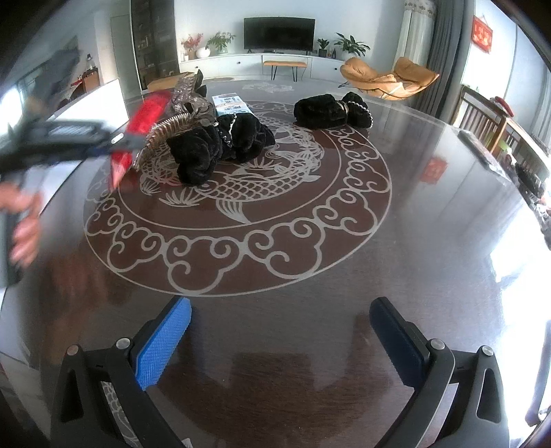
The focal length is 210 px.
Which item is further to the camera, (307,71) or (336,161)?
(307,71)

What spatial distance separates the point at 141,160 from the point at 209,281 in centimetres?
19.3

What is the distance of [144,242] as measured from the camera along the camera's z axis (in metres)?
0.152

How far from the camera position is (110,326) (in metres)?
0.108

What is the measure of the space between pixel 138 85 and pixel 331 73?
10.000 ft

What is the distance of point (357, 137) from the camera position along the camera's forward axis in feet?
0.878

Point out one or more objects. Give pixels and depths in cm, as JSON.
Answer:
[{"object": "dark round table", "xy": [430, 258], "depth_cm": 15.1}, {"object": "blue box", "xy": [229, 103], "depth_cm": 26.1}, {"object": "sparkly silver hair clip", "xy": [188, 97], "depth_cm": 24.2}, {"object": "red packet", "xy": [148, 114], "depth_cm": 18.3}]

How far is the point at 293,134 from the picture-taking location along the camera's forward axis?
0.845ft

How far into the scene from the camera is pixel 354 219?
0.567 ft

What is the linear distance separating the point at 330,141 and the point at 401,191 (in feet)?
0.367

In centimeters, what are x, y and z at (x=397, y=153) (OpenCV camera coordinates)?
(17.1, -11.9, 25.1)

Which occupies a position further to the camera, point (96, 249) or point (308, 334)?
point (96, 249)

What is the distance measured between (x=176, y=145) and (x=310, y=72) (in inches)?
111.67

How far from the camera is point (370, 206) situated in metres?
0.183

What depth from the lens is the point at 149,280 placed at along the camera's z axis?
0.133 m

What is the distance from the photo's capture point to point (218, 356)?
108 mm

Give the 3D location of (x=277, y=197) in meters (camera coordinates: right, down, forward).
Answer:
(-0.001, -0.035, 0.185)

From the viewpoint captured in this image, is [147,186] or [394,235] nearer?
[394,235]
